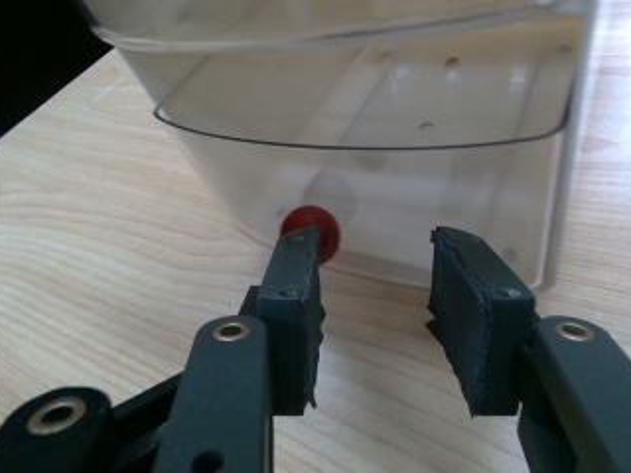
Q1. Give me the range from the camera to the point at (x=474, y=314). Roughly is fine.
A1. Depth: 7 centimeters.

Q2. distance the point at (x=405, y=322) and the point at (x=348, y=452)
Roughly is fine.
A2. Roughly 5 centimeters.

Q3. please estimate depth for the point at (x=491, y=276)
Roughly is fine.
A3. Roughly 8 centimeters.

